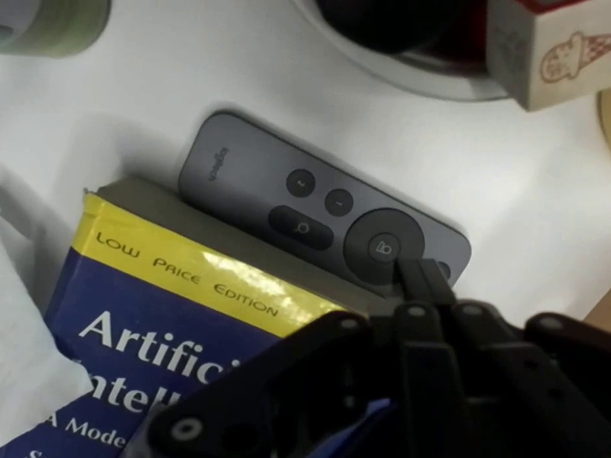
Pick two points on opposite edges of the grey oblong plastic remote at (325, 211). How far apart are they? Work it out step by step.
Actual span ≈ 4.5 cm
Opposite edges: (301, 258), (346, 172)
Span in pixels = √((346 - 301)² + (258 - 172)²) = 97 px
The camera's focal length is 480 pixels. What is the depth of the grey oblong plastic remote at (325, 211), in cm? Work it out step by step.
Distance from the camera = focal length × actual span / span in pixels = 480 × 4.5 / 97 = 22.3 cm
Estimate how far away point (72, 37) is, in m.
0.178
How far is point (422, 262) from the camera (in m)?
0.164
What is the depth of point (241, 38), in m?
0.203
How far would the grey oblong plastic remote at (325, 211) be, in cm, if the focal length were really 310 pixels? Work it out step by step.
Distance from the camera = focal length × actual span / span in pixels = 310 × 4.5 / 97 = 14.4 cm
